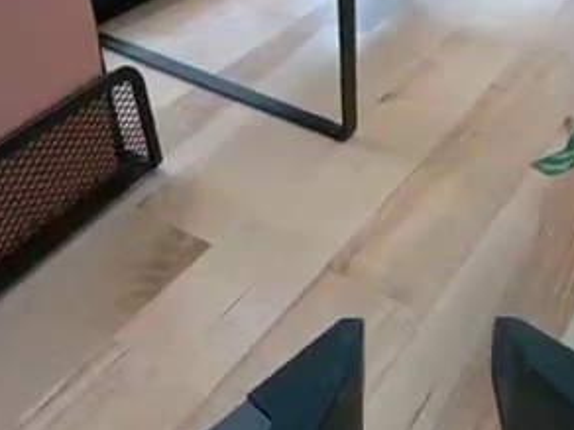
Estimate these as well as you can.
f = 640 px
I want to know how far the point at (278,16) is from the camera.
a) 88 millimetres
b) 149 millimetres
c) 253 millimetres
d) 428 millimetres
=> d) 428 millimetres
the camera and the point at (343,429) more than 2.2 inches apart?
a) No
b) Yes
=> b) Yes
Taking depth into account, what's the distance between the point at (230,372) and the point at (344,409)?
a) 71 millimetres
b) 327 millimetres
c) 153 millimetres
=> c) 153 millimetres
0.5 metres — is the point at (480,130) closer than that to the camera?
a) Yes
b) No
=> a) Yes
